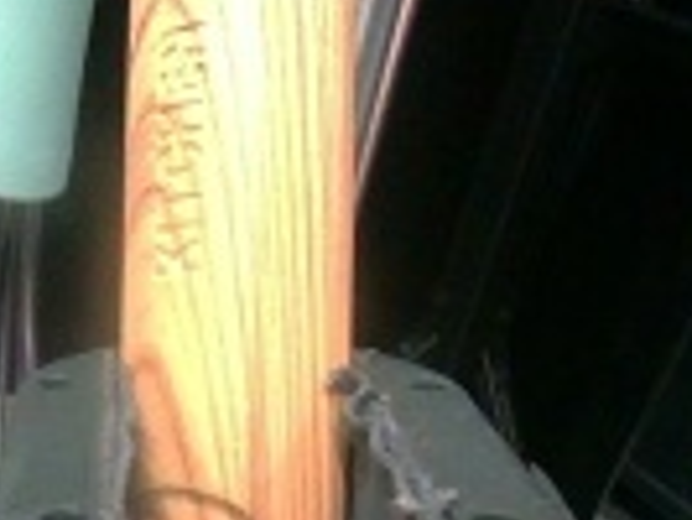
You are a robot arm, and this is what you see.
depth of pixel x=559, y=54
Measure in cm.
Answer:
Somewhere near 143.0 cm.
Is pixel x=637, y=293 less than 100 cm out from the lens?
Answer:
nope
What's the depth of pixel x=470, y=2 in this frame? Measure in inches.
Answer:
Roughly 58.8 in.
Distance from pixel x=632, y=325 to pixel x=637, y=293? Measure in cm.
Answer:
approx 3.8 cm
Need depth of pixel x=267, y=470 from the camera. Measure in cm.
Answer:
Pixel x=267, y=470 sits about 9.8 cm away.
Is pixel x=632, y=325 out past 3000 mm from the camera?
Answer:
nope
